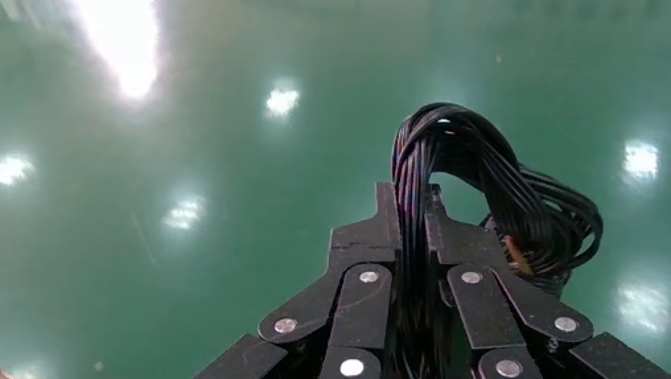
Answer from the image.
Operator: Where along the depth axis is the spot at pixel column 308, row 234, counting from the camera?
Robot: About 0.496 meters.
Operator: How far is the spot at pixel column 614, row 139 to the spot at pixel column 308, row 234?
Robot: About 0.336 meters.
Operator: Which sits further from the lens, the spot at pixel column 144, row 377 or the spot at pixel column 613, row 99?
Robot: The spot at pixel column 613, row 99.
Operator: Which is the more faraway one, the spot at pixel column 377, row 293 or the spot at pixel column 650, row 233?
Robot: The spot at pixel column 650, row 233.
